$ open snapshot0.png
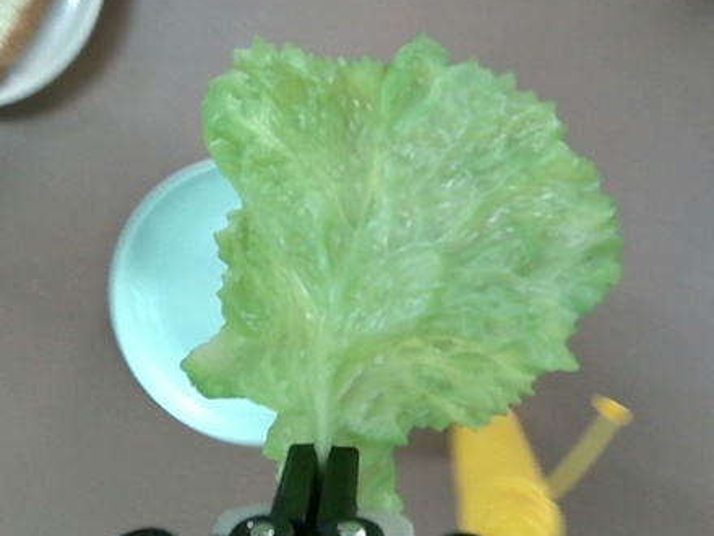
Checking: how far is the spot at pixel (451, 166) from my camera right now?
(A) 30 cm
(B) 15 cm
B
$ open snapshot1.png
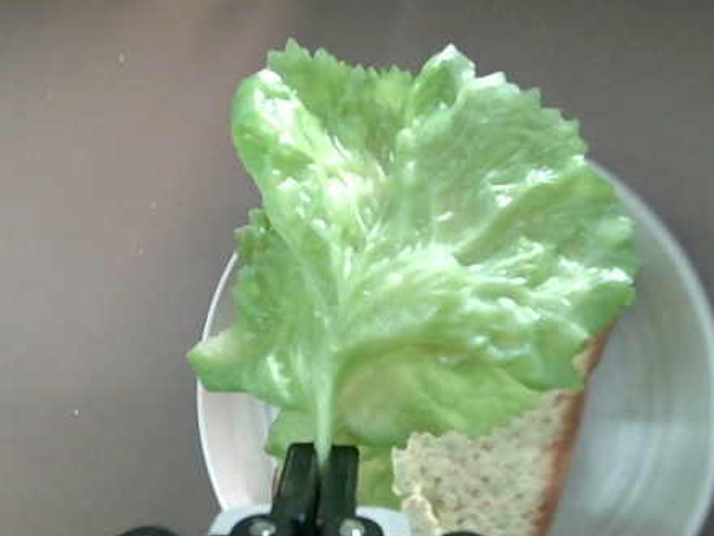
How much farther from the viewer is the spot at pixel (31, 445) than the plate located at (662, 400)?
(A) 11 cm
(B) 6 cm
A
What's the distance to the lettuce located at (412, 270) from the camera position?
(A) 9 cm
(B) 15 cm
B
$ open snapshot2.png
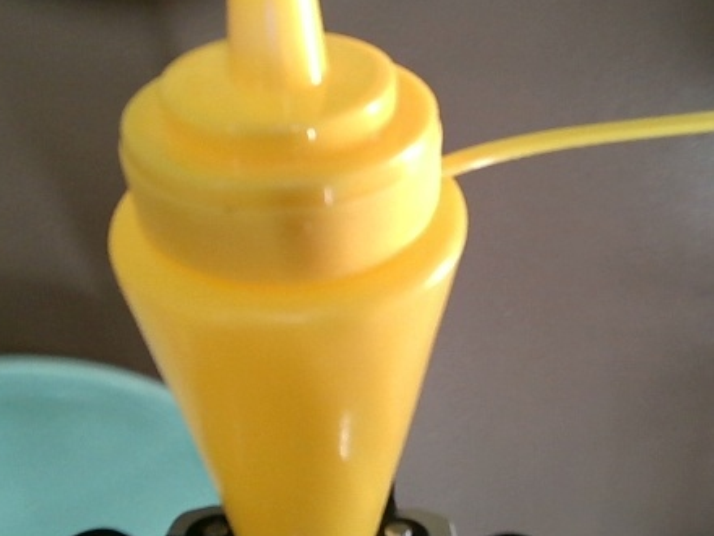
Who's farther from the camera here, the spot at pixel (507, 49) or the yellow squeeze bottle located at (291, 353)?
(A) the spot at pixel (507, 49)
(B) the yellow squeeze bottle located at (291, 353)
A
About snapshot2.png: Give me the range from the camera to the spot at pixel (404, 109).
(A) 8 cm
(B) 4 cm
A
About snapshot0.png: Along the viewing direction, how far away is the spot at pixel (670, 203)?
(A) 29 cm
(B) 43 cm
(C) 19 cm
B
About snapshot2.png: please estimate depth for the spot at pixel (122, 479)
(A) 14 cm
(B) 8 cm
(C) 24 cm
C
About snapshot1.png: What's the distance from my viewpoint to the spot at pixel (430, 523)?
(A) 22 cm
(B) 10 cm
A
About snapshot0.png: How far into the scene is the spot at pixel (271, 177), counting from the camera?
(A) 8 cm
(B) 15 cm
B
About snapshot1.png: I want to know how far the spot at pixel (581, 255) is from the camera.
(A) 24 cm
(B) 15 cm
B
